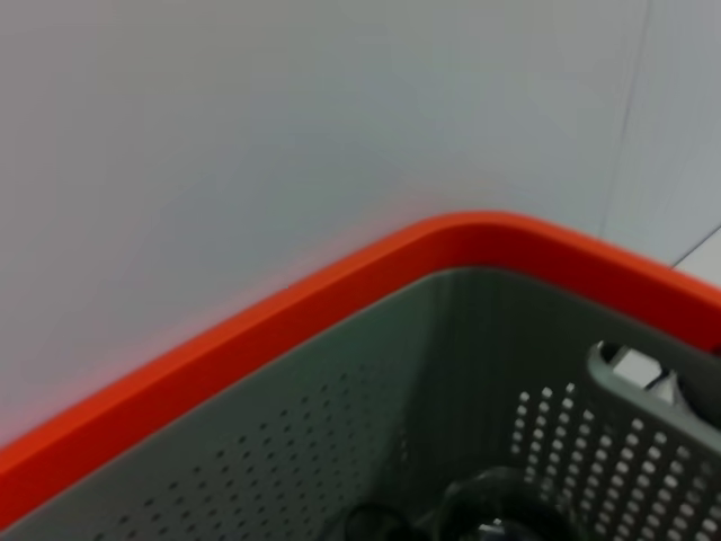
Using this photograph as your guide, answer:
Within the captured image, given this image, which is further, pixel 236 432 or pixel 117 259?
pixel 236 432

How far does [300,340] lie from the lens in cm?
26.6

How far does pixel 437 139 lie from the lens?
28.3 cm

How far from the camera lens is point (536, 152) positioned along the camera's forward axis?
0.337 metres

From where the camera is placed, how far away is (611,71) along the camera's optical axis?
34.4 cm

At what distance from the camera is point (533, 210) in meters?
0.360

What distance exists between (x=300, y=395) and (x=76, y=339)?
0.313 feet

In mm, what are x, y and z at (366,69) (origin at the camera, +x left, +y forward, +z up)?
(-5, 242, 72)

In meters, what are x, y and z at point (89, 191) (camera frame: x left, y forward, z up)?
(0.075, 0.198, 0.024)

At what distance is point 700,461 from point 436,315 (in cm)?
12.0

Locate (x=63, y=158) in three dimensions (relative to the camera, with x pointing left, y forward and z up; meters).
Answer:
(0.079, 0.189, 0.032)

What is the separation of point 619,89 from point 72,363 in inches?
11.53

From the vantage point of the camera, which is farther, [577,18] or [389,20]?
[577,18]

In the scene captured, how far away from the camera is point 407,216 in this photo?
29.3cm

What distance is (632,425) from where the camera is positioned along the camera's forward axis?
0.968ft

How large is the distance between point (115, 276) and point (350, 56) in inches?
4.21

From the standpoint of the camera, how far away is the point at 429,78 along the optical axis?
0.867 ft

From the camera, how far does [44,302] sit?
0.673 ft

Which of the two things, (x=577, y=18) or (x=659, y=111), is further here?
(x=659, y=111)

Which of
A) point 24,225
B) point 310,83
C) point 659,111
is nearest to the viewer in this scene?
point 24,225

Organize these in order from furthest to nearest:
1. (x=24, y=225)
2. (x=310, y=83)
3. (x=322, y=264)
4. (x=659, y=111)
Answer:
(x=659, y=111)
(x=322, y=264)
(x=310, y=83)
(x=24, y=225)

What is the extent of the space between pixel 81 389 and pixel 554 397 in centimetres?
20.5

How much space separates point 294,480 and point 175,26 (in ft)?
0.656
